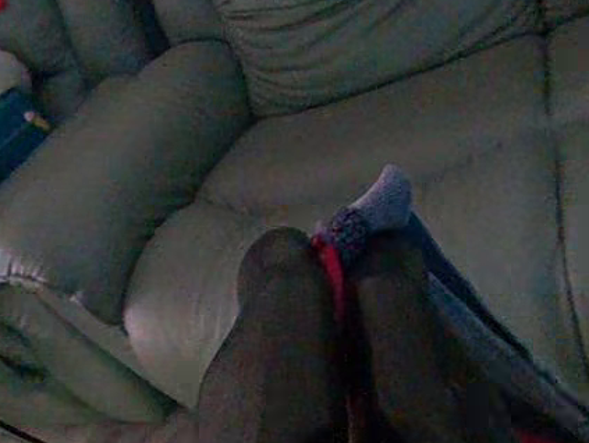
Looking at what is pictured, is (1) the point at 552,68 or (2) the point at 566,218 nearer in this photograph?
(2) the point at 566,218

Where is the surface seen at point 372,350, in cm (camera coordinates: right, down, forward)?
(0.9, 1.5, 6.7)

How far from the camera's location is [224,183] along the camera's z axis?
81.3cm

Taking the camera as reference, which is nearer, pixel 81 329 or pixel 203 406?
pixel 203 406

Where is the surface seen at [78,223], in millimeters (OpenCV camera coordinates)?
(-287, 2, 742)

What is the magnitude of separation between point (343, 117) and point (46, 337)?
1.910ft

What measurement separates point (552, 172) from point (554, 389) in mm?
441

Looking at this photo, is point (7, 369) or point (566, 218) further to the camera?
point (7, 369)

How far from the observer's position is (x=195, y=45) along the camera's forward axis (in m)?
0.970

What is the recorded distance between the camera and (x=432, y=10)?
30.87 inches

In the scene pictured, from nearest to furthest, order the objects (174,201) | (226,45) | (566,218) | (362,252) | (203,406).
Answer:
(203,406), (362,252), (566,218), (174,201), (226,45)

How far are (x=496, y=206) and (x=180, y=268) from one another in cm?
39.0

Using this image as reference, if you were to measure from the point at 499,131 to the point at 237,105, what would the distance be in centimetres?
48.6

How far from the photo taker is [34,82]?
1.149m

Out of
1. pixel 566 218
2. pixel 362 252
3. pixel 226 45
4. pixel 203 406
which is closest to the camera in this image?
pixel 203 406

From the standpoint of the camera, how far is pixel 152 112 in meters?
0.849

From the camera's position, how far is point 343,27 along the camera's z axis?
2.732ft

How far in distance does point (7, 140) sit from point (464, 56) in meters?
0.794

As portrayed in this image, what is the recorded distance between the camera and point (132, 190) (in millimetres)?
789

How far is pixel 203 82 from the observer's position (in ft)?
2.975

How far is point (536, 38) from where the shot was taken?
751 mm

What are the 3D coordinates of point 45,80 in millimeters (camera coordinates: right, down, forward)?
(-514, -292, 1147)
